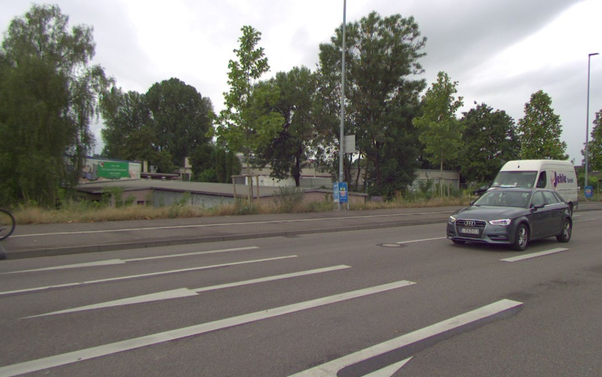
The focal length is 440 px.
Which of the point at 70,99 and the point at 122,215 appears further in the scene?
the point at 70,99

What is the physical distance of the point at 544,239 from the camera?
38.9 feet

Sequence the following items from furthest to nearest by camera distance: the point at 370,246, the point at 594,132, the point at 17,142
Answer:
1. the point at 594,132
2. the point at 17,142
3. the point at 370,246

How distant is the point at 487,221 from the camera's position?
1015cm

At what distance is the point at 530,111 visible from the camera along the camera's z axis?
111ft

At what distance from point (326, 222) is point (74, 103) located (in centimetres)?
2852

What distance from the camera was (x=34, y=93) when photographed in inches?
1356

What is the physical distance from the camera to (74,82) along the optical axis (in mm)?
35663

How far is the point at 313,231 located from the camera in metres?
13.4

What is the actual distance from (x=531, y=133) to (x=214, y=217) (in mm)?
28367

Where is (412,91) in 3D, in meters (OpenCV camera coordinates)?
(11.10, -9.24, 43.79)

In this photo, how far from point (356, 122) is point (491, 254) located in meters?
36.7

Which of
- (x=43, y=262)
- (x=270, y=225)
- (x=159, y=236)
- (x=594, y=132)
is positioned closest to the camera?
(x=43, y=262)

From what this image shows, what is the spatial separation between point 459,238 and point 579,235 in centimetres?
481

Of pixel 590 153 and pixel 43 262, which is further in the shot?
pixel 590 153

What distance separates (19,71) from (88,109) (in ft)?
16.7

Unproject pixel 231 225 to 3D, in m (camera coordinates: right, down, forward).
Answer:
(-2.08, 1.07, 13.64)

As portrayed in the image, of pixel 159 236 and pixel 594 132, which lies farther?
pixel 594 132

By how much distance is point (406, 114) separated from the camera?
40674 millimetres

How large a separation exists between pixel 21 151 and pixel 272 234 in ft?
99.6

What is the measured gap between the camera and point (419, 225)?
52.0ft

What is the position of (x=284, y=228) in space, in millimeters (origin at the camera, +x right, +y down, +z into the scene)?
(-474, 1144, 13287)

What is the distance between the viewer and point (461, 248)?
1005 centimetres
